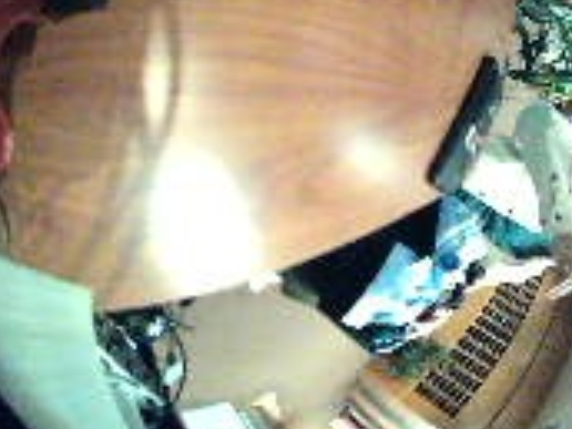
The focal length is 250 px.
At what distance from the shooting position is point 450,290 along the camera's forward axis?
515mm

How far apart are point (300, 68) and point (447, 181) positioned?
0.646ft

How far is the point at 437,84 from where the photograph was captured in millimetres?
150

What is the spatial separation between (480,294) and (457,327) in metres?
0.699

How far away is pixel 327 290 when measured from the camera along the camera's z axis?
0.545m

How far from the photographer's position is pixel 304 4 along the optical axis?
8.2cm

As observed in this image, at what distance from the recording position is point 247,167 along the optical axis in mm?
121

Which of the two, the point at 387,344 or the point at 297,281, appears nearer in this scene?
the point at 387,344

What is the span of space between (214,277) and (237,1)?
14.1 cm

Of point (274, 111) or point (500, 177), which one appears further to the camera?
point (500, 177)

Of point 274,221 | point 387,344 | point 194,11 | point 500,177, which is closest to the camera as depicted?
point 194,11

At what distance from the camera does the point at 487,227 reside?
575 millimetres

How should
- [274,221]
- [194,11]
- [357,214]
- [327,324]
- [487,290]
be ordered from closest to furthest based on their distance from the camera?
[194,11] < [274,221] < [357,214] < [327,324] < [487,290]

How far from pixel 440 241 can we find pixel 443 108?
299 mm

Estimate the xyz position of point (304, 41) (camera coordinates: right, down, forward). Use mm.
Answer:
(5, -75, 93)

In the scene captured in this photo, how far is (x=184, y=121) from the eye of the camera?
96 mm

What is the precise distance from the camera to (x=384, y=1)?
0.302ft

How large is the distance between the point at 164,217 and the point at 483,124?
0.286m

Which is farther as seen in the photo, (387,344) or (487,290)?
(487,290)

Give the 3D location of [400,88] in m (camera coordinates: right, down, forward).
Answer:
(0.073, -0.079, 0.134)

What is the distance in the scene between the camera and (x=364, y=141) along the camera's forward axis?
5.75 inches

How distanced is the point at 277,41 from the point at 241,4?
22mm

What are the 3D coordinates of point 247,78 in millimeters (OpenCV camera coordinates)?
(-18, -54, 95)
